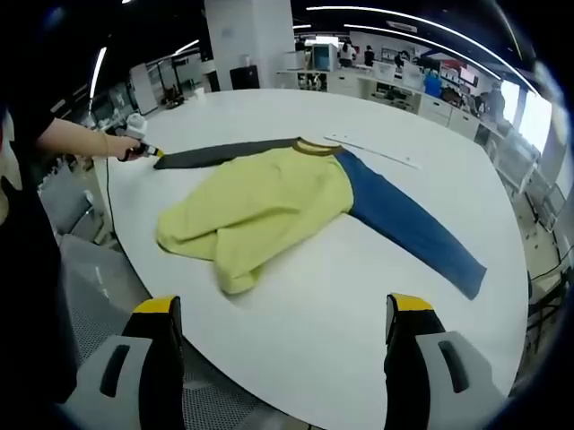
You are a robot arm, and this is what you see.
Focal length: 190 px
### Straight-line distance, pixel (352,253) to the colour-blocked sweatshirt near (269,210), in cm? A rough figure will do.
Approx. 16cm.

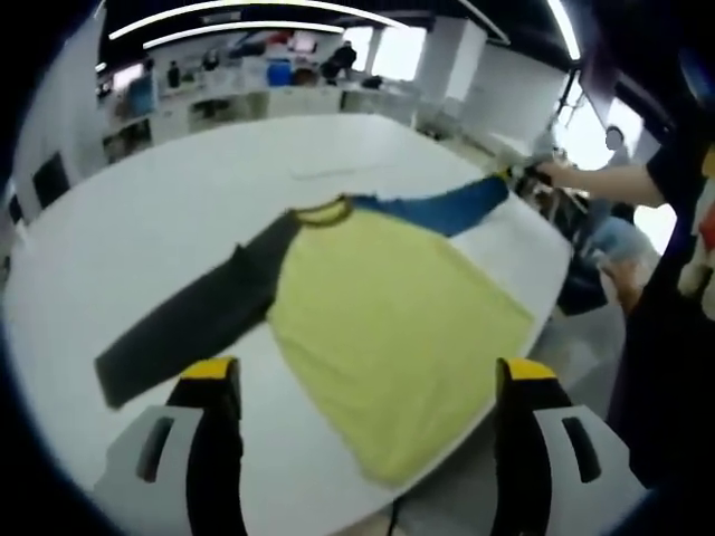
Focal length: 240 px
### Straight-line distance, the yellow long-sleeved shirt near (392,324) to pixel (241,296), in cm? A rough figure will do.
Approx. 20cm.

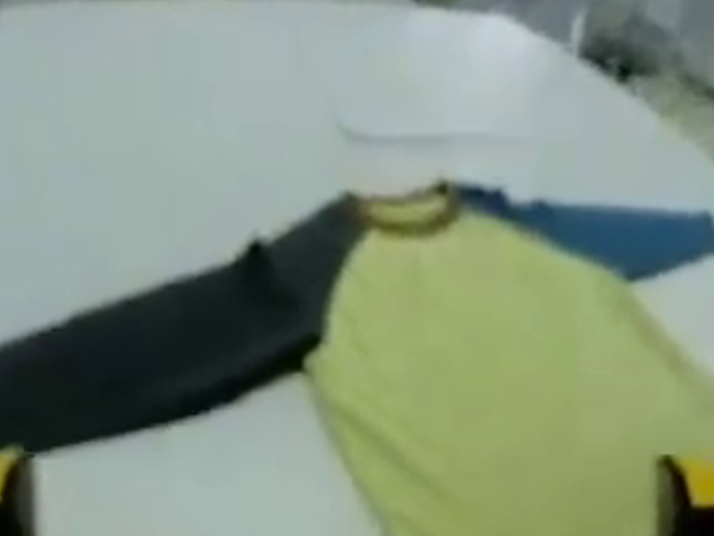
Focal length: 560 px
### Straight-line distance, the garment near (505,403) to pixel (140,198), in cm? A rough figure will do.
Approx. 37cm.

